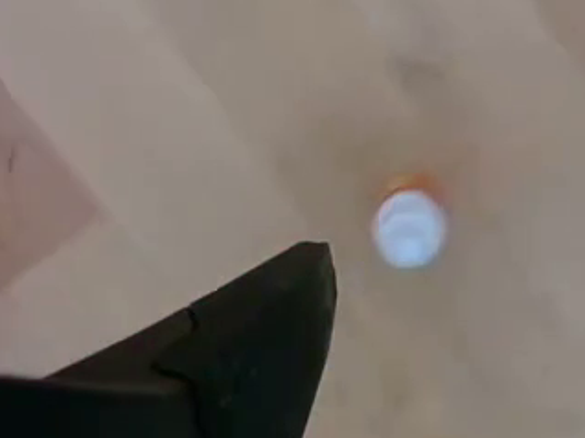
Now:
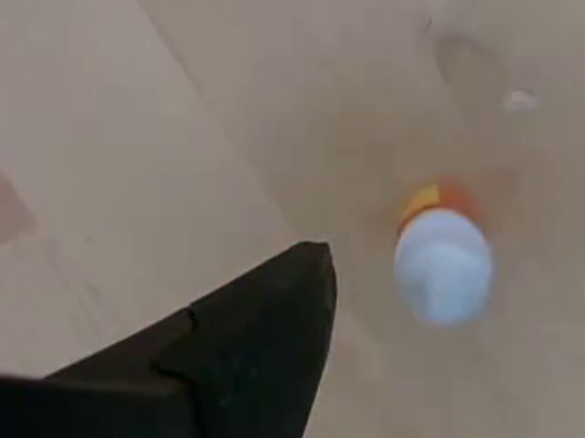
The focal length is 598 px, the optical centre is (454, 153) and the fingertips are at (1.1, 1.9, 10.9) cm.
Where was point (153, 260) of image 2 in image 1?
[196, 240]
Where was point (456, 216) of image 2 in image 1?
[421, 194]
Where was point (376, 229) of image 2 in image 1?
[361, 206]
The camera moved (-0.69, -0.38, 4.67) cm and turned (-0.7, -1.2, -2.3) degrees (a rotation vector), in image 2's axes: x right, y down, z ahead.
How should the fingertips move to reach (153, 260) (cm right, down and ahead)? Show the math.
In image 1: (196, 240)
Lens distortion: small
Corrected for the turn = (196, 240) rotated by (0.7, 1.2, 2.3) degrees = (208, 222)
Parallax in x = 208 - 153 = 55 px
Pixels from centre = 208 - 454 = -246 px
Depth = (focal length × move right - pixels from centre × move ahead) / parallax = (598 × (-0.69) - (-246) × 4.67) / 55 = (-412.62 - (-1148.82)) / 55 = 736.2 / 55 = 13.4 cm
Right of the camera = (x - centre x) × depth / focal length = (153 - 454) × 13.4 / 598 = -6.7 cm
Down from the camera = (y - centre y) × depth / focal length = (260 - 153) × 13.4 / 598 = 2.4 cm
Offset = (right, down, depth) - fingertips = (-6.7, 2.4, 13.4) - (1.1, 1.9, 10.9) = (-7.8, 0.5, 2.5) cm
Would the fingertips close on that exact spot? no
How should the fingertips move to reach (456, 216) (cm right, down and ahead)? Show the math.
In image 1: (421, 194)
Lens distortion: small
Corrected for the turn = (421, 194) rotated by (0.7, 1.2, 2.3) degrees = (432, 186)
Parallax in y = 186 - 216 = -30 px
Pixels from centre = 186 - 153 = 33 px
Depth = (focal length × move down - pixels from centre × move ahead) / parallax = (598 × (-0.38) - 33 × 4.67) / (-30) = (-227.24 - 154.11) / (-30) = -381.35 / (-30) = 12.7 cm
Right of the camera = (x - centre x) × depth / focal length = (456 - 454) × 12.7 / 598 = 0.0 cm
Down from the camera = (y - centre y) × depth / focal length = (216 - 153) × 12.7 / 598 = 1.3 cm
Offset = (right, down, depth) - fingertips = (0.0, 1.3, 12.7) - (1.1, 1.9, 10.9) = (-1.1, -0.6, 1.8) cm
Would the fingertips close on that exact spot? no
